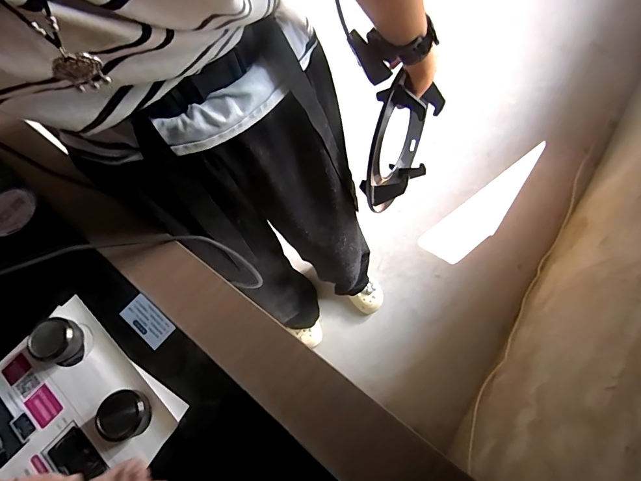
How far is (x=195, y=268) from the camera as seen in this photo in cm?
42.4

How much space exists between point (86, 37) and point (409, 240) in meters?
1.17

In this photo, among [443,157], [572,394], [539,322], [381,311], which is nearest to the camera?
[572,394]

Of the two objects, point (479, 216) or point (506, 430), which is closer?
point (506, 430)

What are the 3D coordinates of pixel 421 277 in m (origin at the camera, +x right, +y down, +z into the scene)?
(0.333, 0.123, 1.214)

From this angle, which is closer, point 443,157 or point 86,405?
point 86,405

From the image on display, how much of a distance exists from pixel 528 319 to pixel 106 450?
1027 millimetres

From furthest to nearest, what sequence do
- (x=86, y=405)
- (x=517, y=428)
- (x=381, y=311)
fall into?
(x=381, y=311), (x=517, y=428), (x=86, y=405)

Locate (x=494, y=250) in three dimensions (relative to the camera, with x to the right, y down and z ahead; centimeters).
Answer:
(59.8, 3.5, 127.0)

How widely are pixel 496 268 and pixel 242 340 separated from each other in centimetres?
106.4

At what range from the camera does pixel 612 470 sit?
46.6 centimetres

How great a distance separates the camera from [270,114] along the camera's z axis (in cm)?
38.6

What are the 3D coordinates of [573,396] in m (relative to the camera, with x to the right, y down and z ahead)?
(0.436, 0.270, 0.638)

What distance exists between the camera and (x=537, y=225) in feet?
3.99

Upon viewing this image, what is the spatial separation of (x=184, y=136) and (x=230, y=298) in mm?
177

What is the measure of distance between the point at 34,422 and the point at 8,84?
330mm

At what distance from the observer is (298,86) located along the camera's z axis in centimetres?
38.2

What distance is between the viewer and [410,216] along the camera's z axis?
53.11 inches

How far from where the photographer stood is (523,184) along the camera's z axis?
1.26 m

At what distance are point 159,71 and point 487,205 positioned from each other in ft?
4.17

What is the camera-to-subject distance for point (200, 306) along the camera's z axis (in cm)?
40.7

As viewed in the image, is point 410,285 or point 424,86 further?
point 410,285

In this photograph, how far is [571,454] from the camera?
0.56 m
